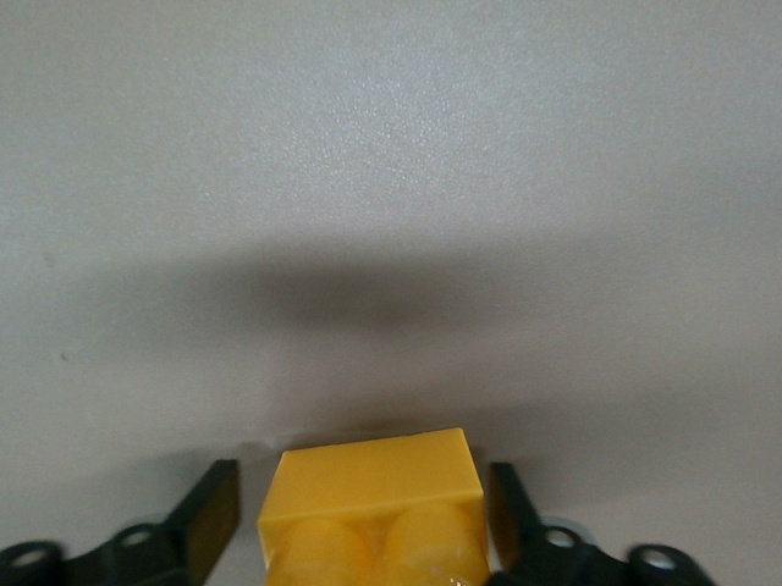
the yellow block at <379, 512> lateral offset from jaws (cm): right by 0.6
